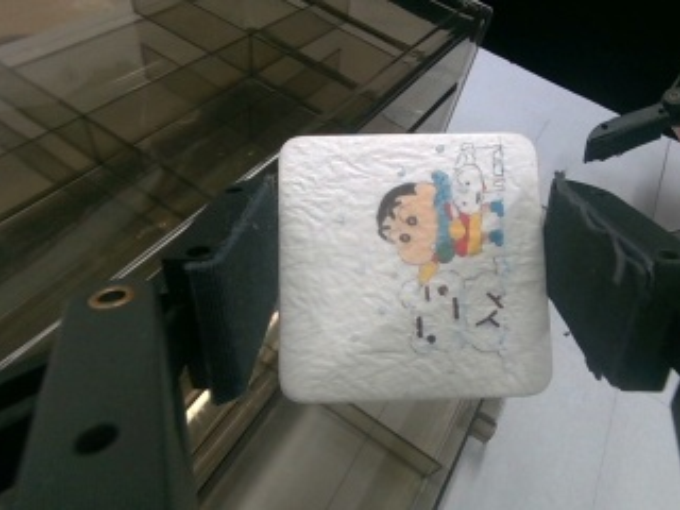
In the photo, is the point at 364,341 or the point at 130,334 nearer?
the point at 130,334

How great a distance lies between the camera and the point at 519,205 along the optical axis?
3.62 inches

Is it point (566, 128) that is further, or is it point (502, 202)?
point (566, 128)

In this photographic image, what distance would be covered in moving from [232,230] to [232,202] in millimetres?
13

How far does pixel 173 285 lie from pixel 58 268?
0.167 metres

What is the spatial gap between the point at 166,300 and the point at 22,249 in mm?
176

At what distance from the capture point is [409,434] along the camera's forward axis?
0.186 metres

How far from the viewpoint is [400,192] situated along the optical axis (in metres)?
0.094

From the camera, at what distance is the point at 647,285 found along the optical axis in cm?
6.6

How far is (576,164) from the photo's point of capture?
0.318m

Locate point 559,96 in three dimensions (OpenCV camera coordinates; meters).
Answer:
(0.184, -0.132, 0.369)

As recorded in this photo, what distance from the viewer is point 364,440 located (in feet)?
0.599

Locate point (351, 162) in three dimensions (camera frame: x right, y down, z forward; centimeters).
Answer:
(0.3, -1.9, 9.6)

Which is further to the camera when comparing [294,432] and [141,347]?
[294,432]

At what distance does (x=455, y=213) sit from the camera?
0.092 meters

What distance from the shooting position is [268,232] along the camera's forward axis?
92mm

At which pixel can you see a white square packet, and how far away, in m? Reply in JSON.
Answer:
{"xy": [413, 264], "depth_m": 0.092}

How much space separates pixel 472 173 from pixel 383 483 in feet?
0.434
